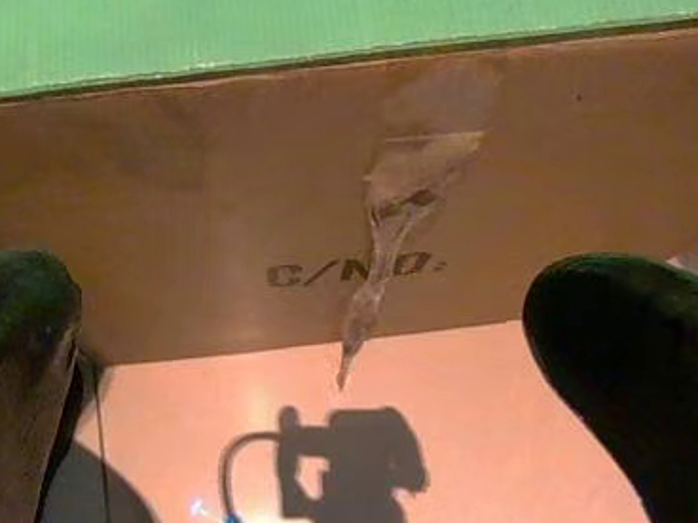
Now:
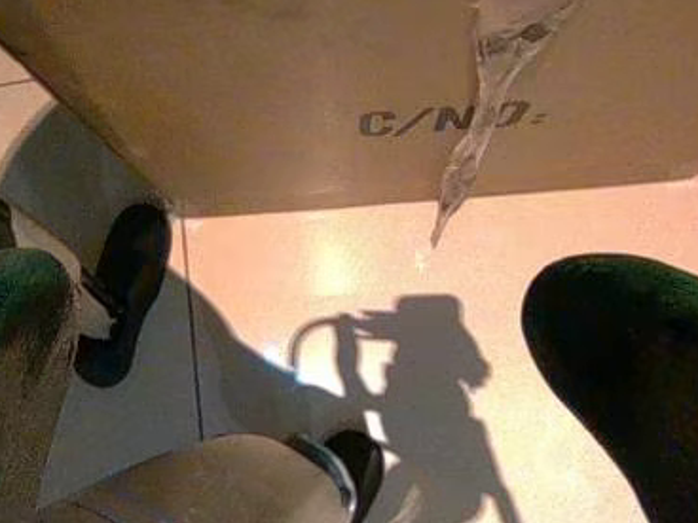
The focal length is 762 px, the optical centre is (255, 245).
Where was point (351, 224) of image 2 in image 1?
[268, 367]
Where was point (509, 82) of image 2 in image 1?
[401, 240]
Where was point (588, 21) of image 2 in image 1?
[476, 184]
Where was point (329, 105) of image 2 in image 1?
[234, 261]
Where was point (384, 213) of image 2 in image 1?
[300, 354]
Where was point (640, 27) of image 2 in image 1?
[524, 188]
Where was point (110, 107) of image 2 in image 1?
hidden
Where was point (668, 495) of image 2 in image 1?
on the gripper
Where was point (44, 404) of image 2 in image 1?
on the gripper
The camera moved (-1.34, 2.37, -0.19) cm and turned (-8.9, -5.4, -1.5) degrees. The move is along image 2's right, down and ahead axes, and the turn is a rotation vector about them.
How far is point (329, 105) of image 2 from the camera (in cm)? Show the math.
Match in image 1: (234, 261)
Lens distortion: small
Without the rotation = (234, 261) rotated by (8.9, 5.4, 1.5) degrees = (307, 142)
Disparity in y = 142 - 105 = 37 px
Pixels from centre = 142 - 245 = -103 px
Depth = (focal length × move down - pixels from centre × move ahead) / disparity = (762 × 2.37 - (-103) × (-0.19)) / 37 = (1805.94 - 19.57) / 37 = 1786.37 / 37 = 48.3 cm
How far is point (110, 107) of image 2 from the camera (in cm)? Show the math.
Match in image 1: hidden, so can't triangulate
Estimated depth ≈ 46.5 cm
